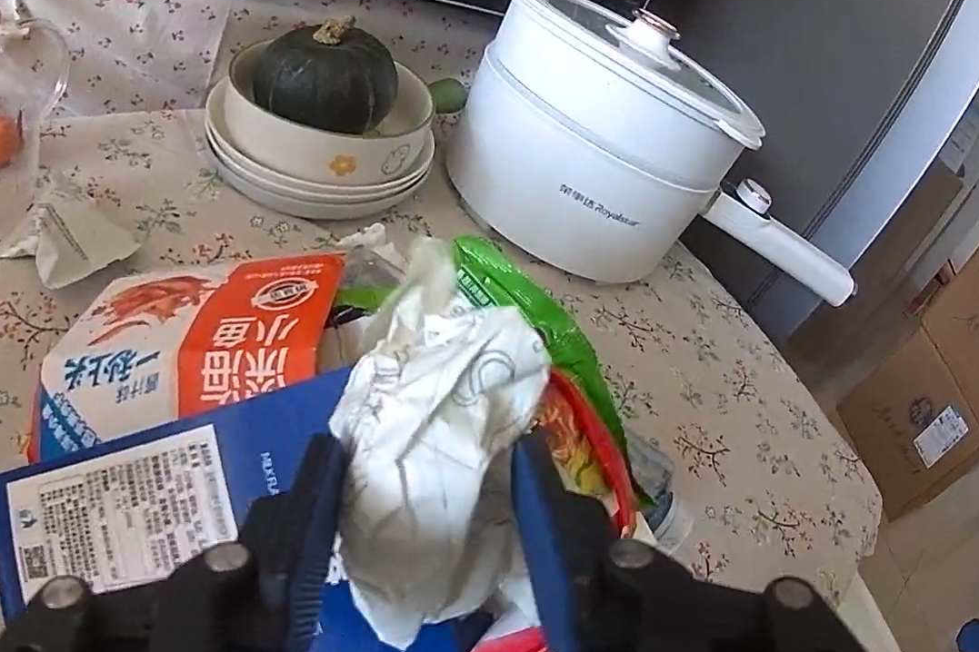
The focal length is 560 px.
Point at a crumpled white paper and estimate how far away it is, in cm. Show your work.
Pixel: (440, 394)
Edge pixels: (336, 439), (512, 450)
Apparent span = √((512 − 336)² + (450 − 439)²) = 176 px
Physical span ≈ 3.7 cm
Depth = focal length × physical span / apparent span = 560 × 3.7 / 176 = 11.8 cm
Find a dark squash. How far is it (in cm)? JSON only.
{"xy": [326, 70], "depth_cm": 32.5}
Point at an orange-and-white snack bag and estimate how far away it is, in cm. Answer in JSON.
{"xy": [196, 348], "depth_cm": 18.6}
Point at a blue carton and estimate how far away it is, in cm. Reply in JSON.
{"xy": [149, 502], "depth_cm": 14.3}
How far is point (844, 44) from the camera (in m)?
0.456
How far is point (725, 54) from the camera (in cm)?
60.7
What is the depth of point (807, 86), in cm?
51.2
